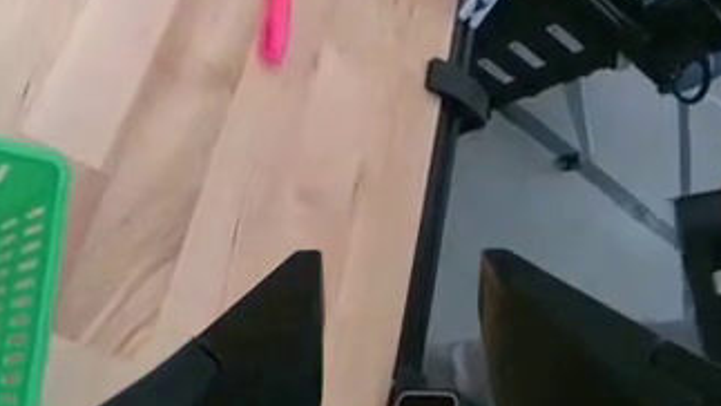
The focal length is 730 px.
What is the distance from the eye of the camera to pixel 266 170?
1.333 ft

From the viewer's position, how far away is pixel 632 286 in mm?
2225

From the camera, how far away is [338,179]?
0.439 metres

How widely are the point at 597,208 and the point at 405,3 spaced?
1.817 metres

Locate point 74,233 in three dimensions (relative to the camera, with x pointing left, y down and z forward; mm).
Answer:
(131, 14, 329)

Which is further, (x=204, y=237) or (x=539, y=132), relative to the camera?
(x=539, y=132)

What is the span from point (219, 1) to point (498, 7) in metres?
0.350

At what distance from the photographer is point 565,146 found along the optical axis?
2145 millimetres

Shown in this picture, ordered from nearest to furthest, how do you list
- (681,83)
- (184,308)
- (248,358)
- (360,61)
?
(248,358) → (184,308) → (360,61) → (681,83)

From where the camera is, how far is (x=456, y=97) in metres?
0.520

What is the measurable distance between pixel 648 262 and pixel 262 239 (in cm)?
216.6

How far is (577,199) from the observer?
214.6 centimetres

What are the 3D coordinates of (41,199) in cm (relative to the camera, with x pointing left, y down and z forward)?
(12.4, -0.1, 27.6)

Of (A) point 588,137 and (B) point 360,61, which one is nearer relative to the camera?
(B) point 360,61

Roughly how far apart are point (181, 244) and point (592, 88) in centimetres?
219.3

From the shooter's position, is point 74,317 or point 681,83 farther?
point 681,83

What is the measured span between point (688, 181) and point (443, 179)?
7.909 feet

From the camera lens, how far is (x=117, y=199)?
345 mm

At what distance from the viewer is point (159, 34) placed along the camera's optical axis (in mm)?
382

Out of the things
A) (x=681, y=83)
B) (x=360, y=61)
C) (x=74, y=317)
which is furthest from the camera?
(x=681, y=83)

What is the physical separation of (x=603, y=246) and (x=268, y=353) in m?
2.229

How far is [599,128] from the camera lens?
7.598 ft

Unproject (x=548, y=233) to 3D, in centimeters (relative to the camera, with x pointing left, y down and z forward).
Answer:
(-51.3, 8.0, 200.8)
